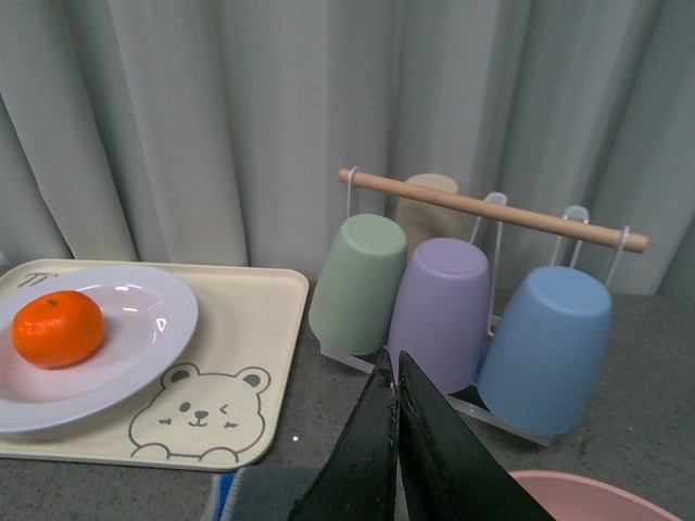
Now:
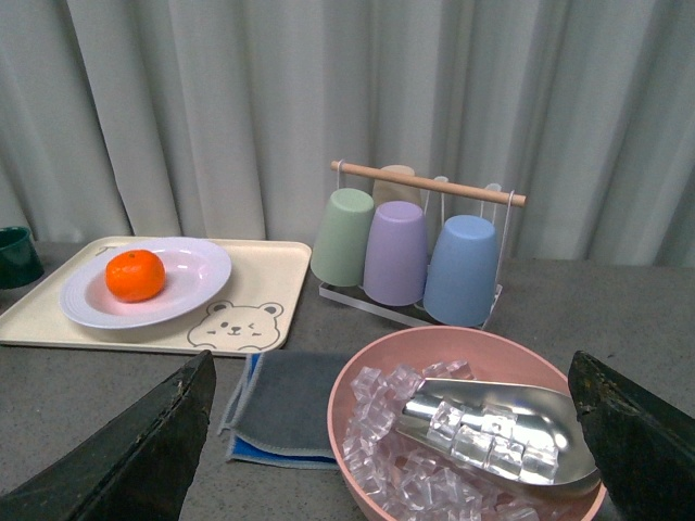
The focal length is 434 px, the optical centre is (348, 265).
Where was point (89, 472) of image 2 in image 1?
on the gripper
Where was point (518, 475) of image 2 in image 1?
out of view
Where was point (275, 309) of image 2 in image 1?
[259, 380]
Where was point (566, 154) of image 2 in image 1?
[655, 159]
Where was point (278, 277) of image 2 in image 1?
[264, 323]
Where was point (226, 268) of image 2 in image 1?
[190, 315]
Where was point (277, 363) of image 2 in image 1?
[259, 495]
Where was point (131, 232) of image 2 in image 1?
[69, 253]
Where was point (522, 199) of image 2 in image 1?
[646, 241]
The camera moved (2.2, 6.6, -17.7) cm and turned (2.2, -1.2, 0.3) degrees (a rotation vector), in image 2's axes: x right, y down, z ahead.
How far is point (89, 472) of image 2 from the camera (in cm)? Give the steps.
Match in image 1: it moves with the camera, so can't triangulate
Depth ~ 6.4 cm
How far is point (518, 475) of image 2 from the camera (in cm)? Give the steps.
Match in image 1: out of view, so can't triangulate
Depth ~ 28.9 cm
